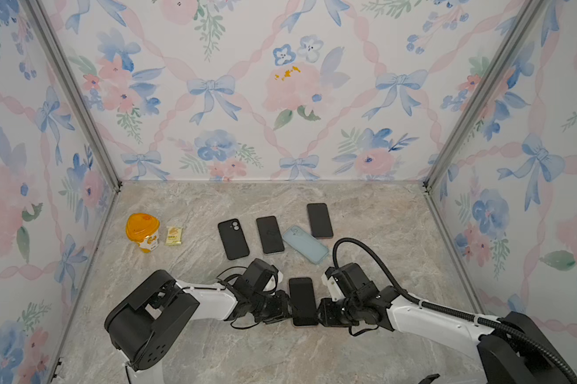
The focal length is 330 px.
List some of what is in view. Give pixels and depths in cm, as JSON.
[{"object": "black phone", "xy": [321, 227], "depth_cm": 109.7}, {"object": "small yellow snack packet", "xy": [174, 234], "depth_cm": 106.9}, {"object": "black phone", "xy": [271, 238], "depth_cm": 107.0}]
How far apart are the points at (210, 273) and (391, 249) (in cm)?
58.0
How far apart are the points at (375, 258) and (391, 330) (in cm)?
14.2
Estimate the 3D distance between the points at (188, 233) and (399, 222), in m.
0.715
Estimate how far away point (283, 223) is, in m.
1.122
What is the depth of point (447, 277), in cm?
99.2
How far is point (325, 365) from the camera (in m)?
0.835
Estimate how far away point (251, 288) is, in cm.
74.4
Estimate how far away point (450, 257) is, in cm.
105.6
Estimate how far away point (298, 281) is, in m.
0.973
